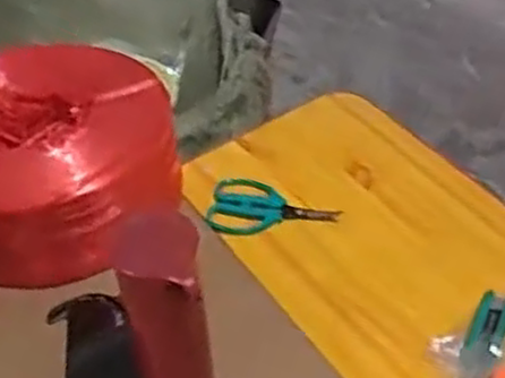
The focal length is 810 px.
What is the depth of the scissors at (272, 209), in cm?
93.9
